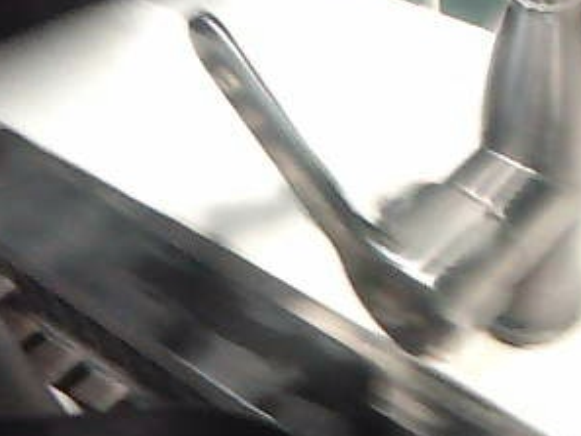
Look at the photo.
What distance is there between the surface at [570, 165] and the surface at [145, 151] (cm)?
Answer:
23.0 cm.
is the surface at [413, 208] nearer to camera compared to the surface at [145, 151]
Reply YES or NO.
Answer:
YES.
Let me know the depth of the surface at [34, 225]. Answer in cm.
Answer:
39.6 cm.
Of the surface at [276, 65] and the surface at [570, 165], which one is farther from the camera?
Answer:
The surface at [276, 65].
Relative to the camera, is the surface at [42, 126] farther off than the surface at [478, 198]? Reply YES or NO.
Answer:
YES.
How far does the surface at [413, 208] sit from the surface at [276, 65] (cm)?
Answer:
22.4 cm.
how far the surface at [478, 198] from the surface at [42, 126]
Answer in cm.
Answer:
26.8 cm.
